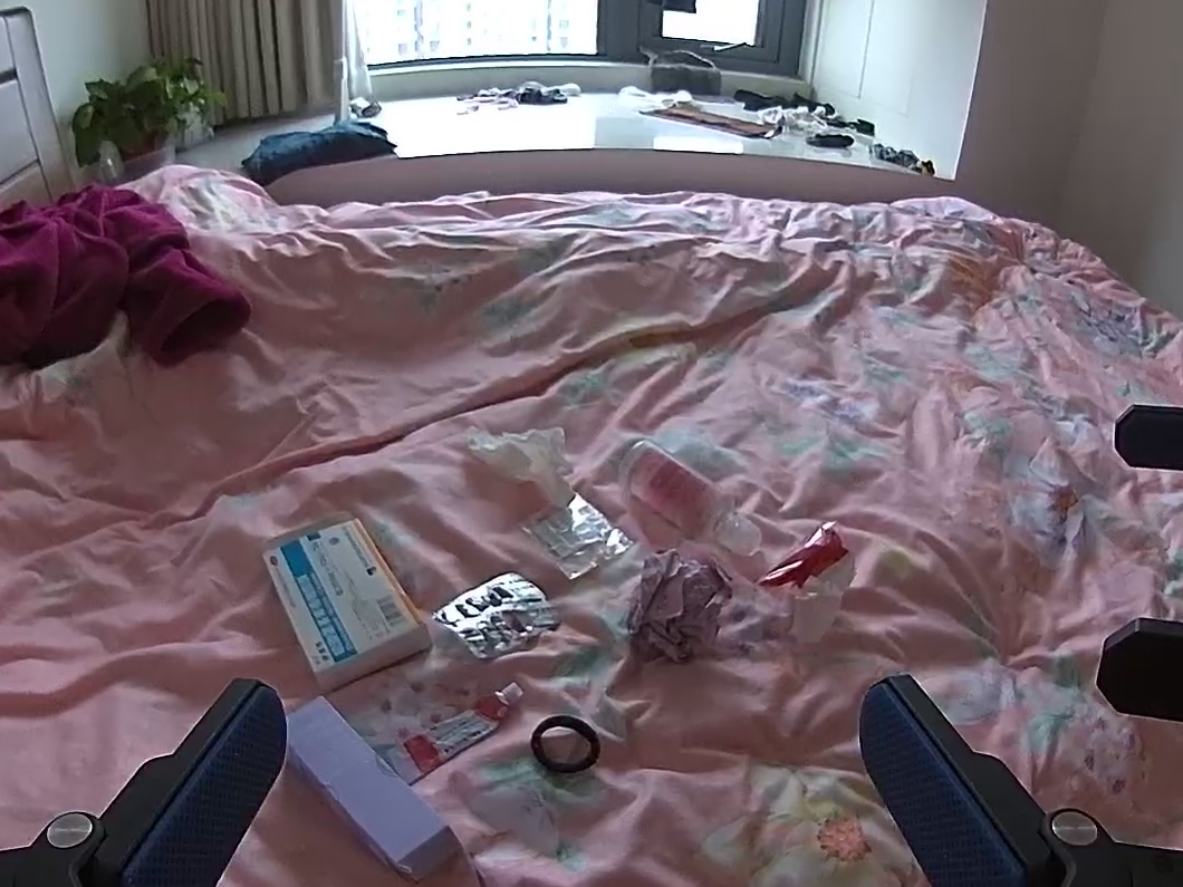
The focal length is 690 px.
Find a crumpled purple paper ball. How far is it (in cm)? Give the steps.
Position in the image: (679, 603)
Endpoints: (662, 657), (695, 558)
Span in pixels = √((695 − 662)² + (657 − 558)²) = 104 px
Actual span ≈ 6.1 cm
Distance = focal length × actual span / span in pixels = 690 × 6.1 / 104 = 40.5 cm
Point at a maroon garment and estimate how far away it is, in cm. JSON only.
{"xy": [29, 285], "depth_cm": 47.2}
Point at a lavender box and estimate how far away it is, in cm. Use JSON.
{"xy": [369, 787], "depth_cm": 29.0}
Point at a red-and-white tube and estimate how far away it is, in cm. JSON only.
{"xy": [459, 725], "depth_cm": 36.0}
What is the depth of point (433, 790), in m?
0.325
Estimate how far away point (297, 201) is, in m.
1.120
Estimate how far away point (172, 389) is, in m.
0.542
